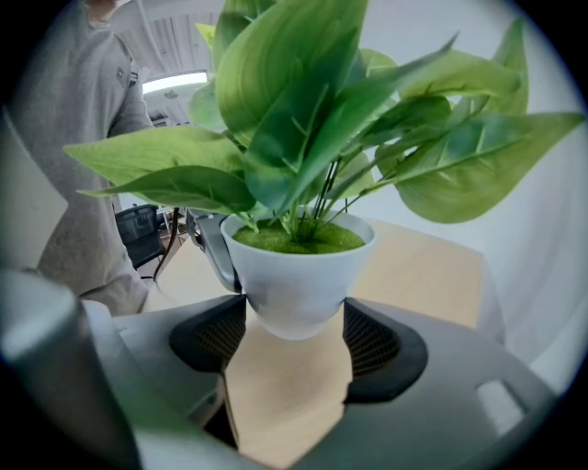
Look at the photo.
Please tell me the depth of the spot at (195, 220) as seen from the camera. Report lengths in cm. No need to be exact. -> 15 centimetres.
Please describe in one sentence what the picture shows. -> The picture shows a leafy green plant in a white pot between the dark-tipped jaws of a gripper, above a light wooden surface, with a person in a grey top standing to the left.
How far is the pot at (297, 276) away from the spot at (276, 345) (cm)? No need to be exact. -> 18 centimetres.
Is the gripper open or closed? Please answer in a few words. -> Partly open, around a pot.
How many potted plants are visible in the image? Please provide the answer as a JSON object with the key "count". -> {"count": 1}
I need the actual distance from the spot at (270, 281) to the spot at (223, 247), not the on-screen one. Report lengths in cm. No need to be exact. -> 8 centimetres.
